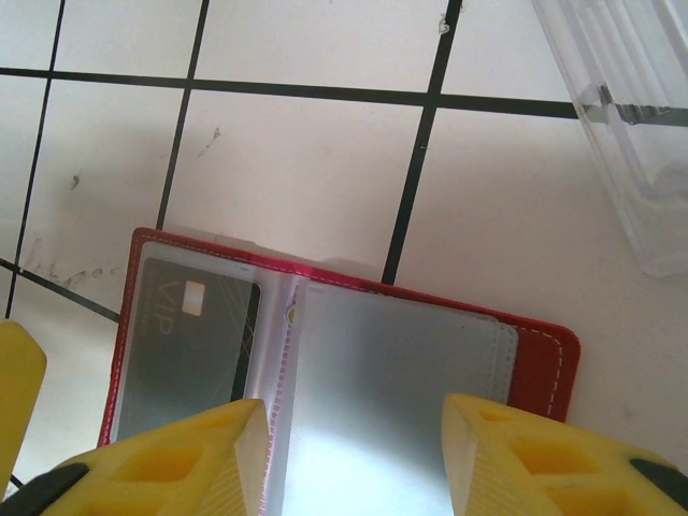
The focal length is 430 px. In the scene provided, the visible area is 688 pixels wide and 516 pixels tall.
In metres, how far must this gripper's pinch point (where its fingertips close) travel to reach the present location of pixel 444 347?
0.036

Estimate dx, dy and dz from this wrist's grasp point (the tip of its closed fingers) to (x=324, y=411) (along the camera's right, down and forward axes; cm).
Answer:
(-0.8, 1.1, 3.7)

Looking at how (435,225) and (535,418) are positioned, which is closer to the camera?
(535,418)

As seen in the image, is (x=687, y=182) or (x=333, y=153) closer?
(x=687, y=182)

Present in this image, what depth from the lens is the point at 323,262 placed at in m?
0.134

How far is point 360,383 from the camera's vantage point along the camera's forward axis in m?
0.125

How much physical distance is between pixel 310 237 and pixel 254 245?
0.023m

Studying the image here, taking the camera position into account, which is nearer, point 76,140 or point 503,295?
point 503,295

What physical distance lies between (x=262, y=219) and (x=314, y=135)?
3.3 centimetres

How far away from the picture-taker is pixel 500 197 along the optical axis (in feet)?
0.364

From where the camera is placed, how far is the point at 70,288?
0.641 feet

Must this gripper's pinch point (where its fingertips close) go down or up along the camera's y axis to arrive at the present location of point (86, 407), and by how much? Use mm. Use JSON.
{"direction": "down", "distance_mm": 30}

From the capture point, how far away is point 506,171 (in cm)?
11.0

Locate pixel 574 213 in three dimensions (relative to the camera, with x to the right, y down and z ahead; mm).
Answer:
(56, -12, 103)

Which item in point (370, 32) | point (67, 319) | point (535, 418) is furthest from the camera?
point (67, 319)

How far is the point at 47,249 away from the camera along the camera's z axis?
0.671ft

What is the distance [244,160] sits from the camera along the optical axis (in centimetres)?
15.0

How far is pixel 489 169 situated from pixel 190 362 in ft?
0.380

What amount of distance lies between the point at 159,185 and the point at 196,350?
0.228 ft

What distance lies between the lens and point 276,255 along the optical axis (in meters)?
0.143

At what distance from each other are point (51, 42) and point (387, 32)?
7.27 inches

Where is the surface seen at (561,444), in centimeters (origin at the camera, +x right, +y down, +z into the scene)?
(3.6, 3.0, 6.9)

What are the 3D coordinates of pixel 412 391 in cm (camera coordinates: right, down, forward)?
(1.9, 3.6, 11.9)

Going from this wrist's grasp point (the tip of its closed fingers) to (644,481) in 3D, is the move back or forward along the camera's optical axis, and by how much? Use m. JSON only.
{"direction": "back", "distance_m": 0.036}

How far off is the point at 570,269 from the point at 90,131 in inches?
7.98

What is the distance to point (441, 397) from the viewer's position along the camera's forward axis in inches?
4.54

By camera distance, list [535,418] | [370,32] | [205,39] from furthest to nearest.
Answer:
[205,39], [370,32], [535,418]
